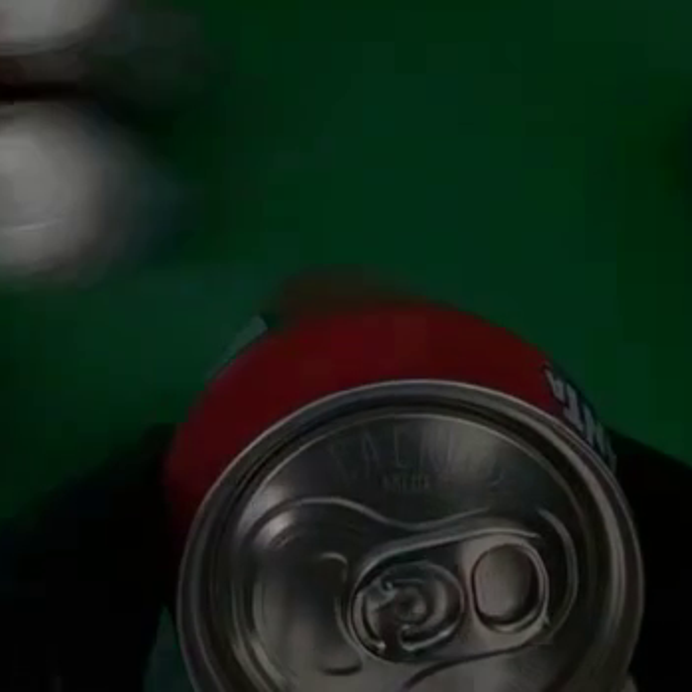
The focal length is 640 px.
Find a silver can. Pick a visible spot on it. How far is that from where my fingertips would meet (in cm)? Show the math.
Where the fingertips would meet: at (362, 448), depth ≈ 10.9 cm
Silver can: at (411, 562), depth ≈ 7.4 cm
Ahead = object depth − fingertip depth = 7.4 − 10.9 = -3.5 cm
Right of the fingertips ≈ 0.2 cm
Down from the fingertips ≈ 0.7 cm
Distance = √(ahead² + right² + down²) = √((-3.5)² + 0.2² + 0.7²) = 3.6 cm
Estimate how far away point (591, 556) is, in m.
0.08
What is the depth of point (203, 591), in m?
0.07
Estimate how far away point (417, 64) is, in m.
0.32
